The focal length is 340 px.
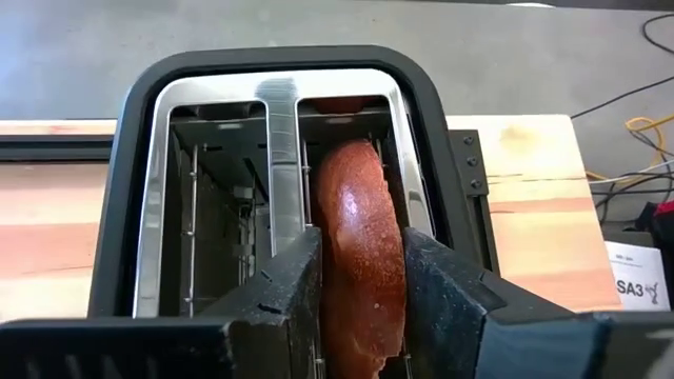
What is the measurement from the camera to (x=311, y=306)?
0.082 m

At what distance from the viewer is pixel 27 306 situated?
0.259 meters

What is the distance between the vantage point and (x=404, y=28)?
4.554 feet

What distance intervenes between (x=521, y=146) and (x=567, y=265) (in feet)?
0.369

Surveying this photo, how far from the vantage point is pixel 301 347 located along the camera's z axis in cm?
7.2

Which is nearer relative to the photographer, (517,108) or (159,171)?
(159,171)

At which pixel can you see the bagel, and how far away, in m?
[359,242], 0.104 m

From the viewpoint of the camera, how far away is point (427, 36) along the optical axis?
4.528 ft

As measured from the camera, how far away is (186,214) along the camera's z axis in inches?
5.13

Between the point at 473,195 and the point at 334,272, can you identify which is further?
the point at 473,195

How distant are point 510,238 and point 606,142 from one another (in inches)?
51.00

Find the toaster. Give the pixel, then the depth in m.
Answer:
[147, 158], 0.119 m

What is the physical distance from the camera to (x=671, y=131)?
1274 millimetres

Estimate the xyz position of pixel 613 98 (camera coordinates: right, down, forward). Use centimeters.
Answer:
(107.8, -35.3, 131.3)

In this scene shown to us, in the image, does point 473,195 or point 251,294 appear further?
point 473,195

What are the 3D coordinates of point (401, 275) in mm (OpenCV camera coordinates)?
(20, 26, 102)

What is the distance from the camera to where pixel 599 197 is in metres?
1.136

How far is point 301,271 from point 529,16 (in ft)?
5.757

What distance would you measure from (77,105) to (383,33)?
1.190 metres
